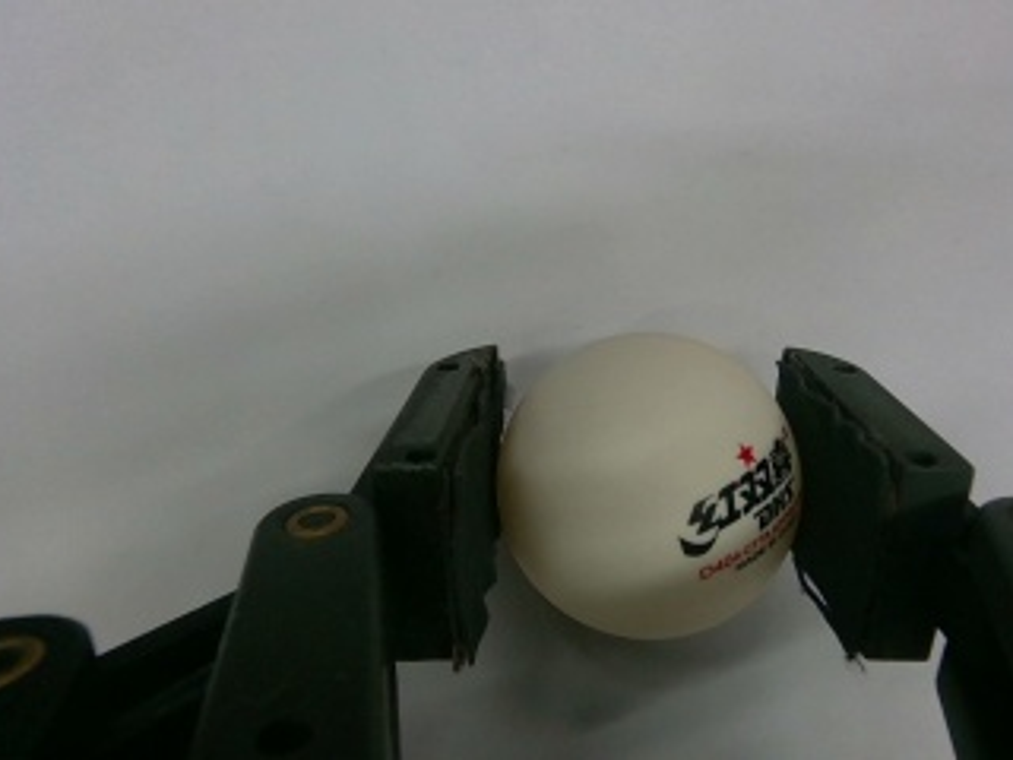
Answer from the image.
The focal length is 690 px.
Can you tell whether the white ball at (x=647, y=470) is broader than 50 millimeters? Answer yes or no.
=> no
